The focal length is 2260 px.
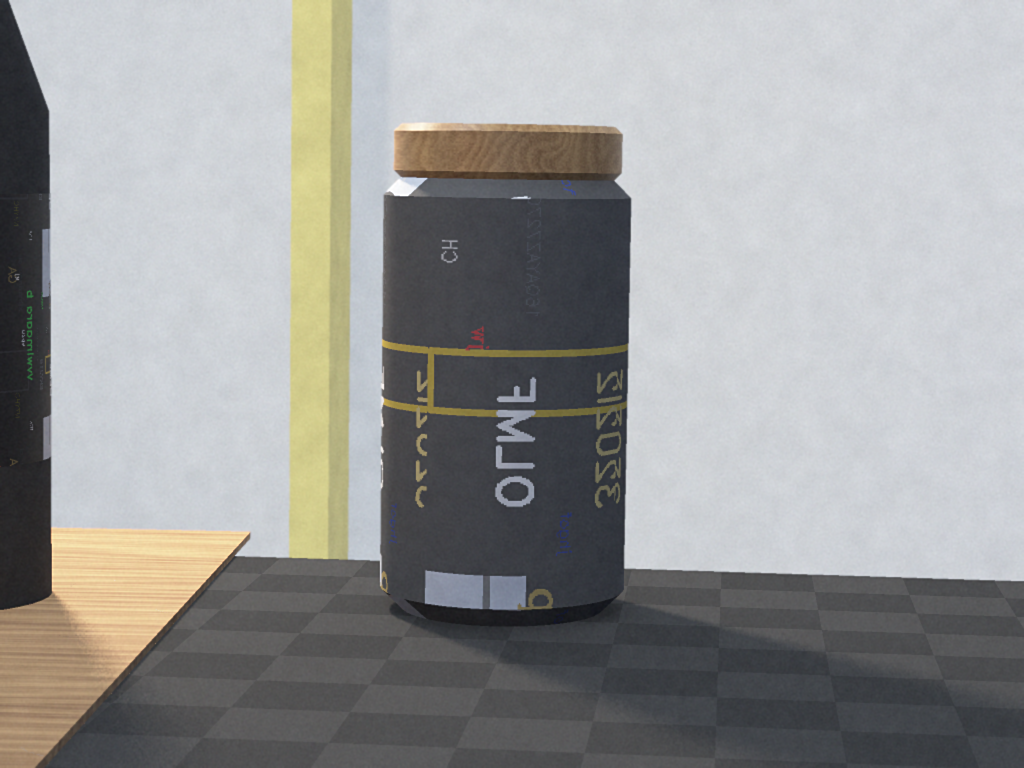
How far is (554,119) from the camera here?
3.853 metres

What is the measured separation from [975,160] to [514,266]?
3116 mm

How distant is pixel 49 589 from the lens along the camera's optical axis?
0.648 m

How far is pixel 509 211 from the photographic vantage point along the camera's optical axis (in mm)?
609

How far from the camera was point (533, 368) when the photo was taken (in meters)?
0.614

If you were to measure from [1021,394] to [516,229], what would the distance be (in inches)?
123.08

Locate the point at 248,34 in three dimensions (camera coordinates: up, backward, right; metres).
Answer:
(0.623, -4.033, -0.470)

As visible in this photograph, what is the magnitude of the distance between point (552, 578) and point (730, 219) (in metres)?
3.179

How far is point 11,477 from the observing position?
0.627m

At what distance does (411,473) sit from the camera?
2.057 feet

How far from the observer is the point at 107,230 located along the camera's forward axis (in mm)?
4164

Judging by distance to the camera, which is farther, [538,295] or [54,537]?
[54,537]

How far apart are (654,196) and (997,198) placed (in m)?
0.569

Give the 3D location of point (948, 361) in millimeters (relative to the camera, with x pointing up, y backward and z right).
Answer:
(36, -3662, 706)

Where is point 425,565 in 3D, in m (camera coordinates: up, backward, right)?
(-0.050, -0.626, -0.024)

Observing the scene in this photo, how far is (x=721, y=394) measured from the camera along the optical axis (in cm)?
379.6

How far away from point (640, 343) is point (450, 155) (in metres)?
3.230

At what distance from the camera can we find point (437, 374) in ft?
2.030

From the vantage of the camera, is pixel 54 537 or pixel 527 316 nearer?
pixel 527 316

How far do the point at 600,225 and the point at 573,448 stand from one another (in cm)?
6.2
